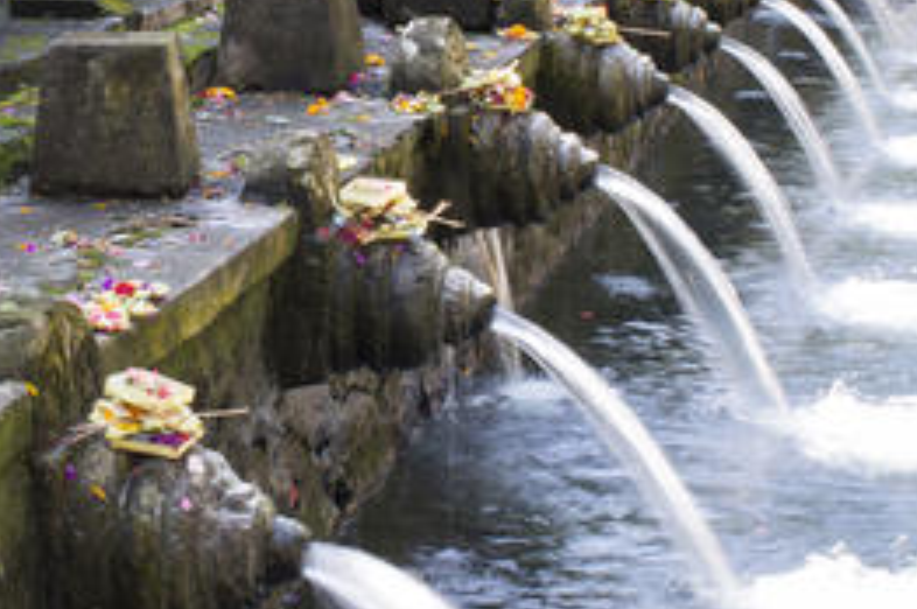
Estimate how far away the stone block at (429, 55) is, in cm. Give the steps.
Edges: (389, 55), (469, 55)
Actual span ≈ 26.4 cm
Apparent span = 469 − 389 = 80 px
Focal length ≈ 2410 px
Distance from the camera = focal length × actual span ÷ apparent span = 2410 × 26.4 ÷ 80 = 795.3 cm
